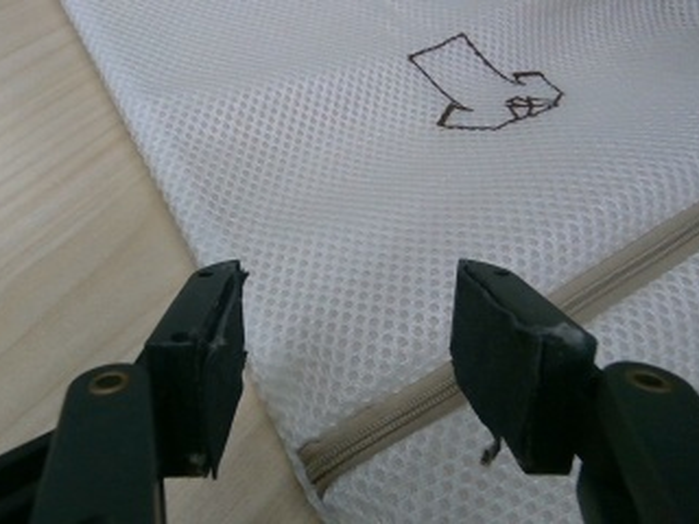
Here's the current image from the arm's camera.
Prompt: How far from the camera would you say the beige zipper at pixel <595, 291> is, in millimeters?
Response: 160mm

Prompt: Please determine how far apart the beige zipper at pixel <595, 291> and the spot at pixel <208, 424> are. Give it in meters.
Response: 0.136m

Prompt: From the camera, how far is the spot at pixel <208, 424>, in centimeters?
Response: 7.0cm

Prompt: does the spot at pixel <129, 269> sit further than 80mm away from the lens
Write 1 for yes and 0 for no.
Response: 1

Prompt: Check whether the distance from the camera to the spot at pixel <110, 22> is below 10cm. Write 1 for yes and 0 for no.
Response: 0

